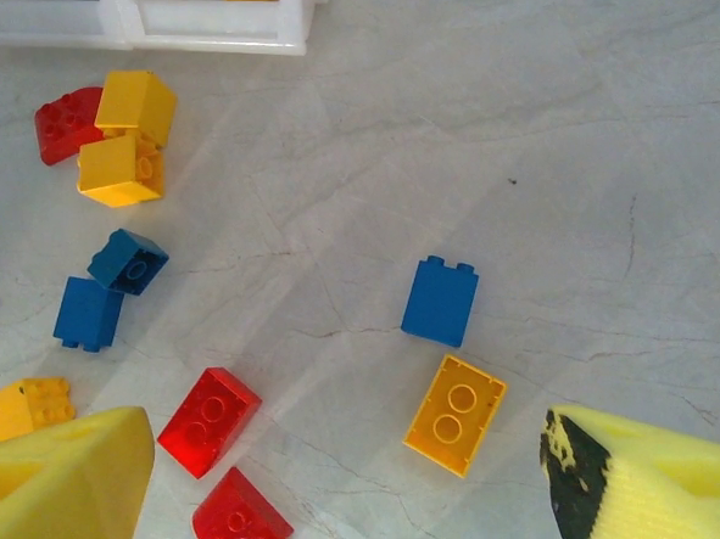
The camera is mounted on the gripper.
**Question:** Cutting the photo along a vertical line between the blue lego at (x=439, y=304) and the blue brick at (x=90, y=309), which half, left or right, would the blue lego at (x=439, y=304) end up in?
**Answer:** right

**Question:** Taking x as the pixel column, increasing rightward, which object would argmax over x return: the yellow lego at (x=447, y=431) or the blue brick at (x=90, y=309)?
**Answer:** the yellow lego

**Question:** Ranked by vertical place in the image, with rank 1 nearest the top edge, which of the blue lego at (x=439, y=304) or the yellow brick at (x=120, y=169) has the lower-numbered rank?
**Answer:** the yellow brick

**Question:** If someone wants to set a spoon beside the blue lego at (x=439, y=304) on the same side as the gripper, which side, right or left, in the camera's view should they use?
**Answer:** left

